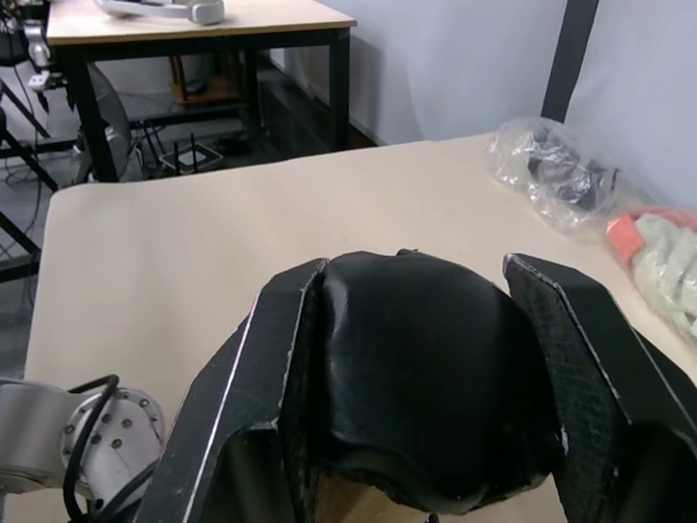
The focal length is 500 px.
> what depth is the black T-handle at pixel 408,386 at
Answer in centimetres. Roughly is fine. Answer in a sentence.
The black T-handle at pixel 408,386 sits about 7 centimetres away.
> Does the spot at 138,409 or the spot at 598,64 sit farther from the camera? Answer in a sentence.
I think the spot at 598,64.
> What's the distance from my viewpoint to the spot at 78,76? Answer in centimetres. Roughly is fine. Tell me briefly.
Approximately 123 centimetres.
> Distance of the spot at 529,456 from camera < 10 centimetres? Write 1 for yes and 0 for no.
1
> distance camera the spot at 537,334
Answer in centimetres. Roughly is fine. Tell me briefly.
Looks like 8 centimetres.
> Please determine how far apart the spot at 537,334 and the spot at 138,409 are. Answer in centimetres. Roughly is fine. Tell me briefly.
Best guess: 30 centimetres.
